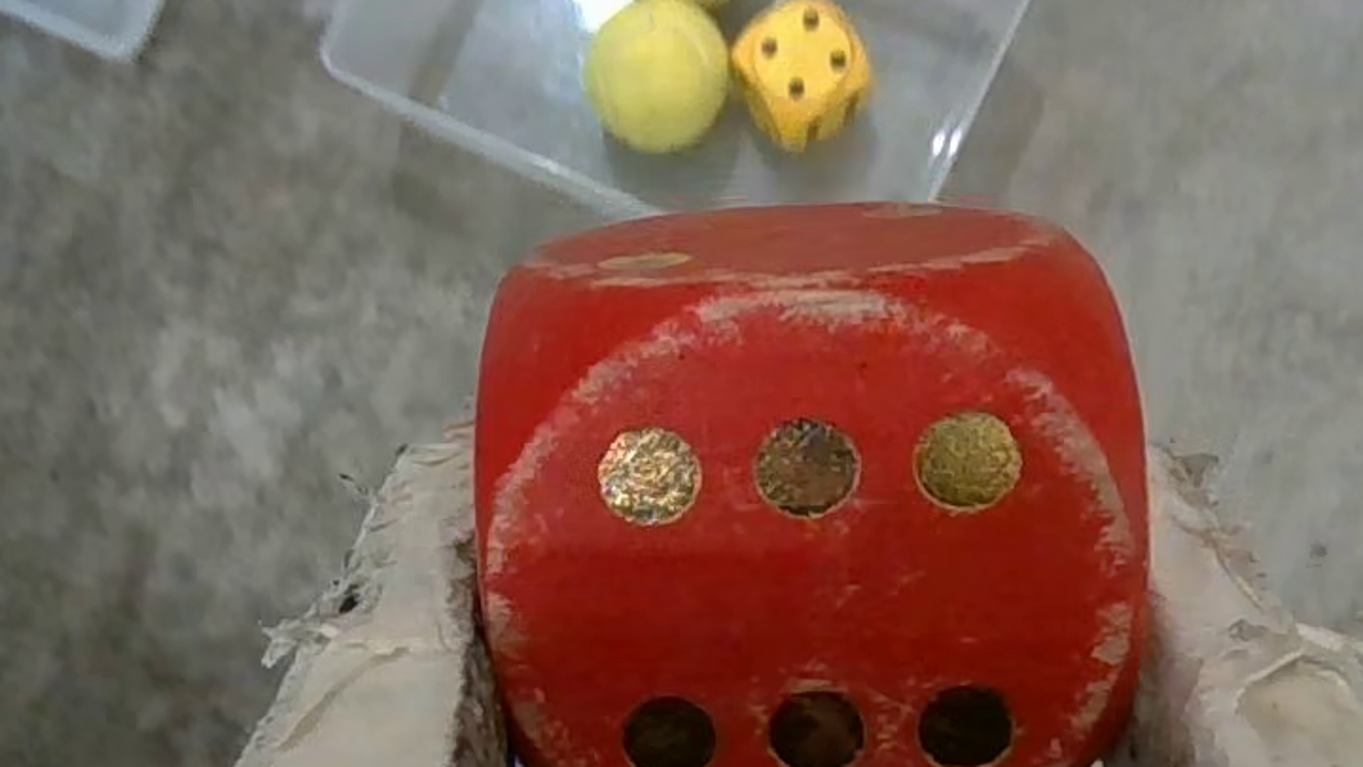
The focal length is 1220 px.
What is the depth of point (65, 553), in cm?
60.6
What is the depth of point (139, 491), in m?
0.605
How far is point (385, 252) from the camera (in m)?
0.599
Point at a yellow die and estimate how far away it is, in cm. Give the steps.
Pixel: (799, 57)
Edge pixels: (771, 8), (834, 133)
Size in the image = √((834 − 771)² + (133 − 8)²) = 140 px
True size ≈ 6.0 cm
Depth = focal length × true size / size in the image = 1220 × 6.0 / 140 = 52.3 cm
